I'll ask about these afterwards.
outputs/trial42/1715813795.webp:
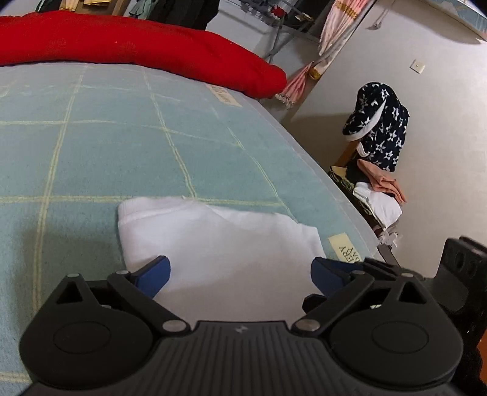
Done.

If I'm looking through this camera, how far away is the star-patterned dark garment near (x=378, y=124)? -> About 90.9 cm.
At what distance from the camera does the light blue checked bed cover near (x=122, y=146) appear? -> About 23.9 cm.
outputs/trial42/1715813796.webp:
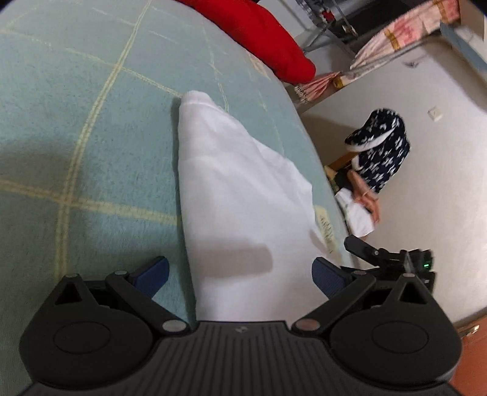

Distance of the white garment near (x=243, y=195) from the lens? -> About 19.5 cm.
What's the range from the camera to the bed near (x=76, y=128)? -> About 11.7 cm.
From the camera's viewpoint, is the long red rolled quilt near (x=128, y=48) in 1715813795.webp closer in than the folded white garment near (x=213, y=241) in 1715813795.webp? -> Nope.
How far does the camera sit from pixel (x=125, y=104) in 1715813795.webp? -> About 31.0 cm.
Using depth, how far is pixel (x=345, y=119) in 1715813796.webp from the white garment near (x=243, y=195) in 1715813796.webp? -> About 167.4 cm.
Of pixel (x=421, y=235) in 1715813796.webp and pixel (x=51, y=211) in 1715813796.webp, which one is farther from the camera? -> Pixel (x=421, y=235) in 1715813796.webp.
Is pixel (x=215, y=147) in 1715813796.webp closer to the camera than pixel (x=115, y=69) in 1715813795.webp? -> Yep.
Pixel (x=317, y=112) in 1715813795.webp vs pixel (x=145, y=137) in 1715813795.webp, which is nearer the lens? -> Pixel (x=145, y=137) in 1715813795.webp.
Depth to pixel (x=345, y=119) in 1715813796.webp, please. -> About 151.8 cm.
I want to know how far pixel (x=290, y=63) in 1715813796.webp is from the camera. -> About 69.5 cm.
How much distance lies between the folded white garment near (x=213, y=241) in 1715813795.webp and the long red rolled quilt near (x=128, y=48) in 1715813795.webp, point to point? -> About 52.4 cm.
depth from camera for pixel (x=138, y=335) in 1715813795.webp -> About 5.2 cm.
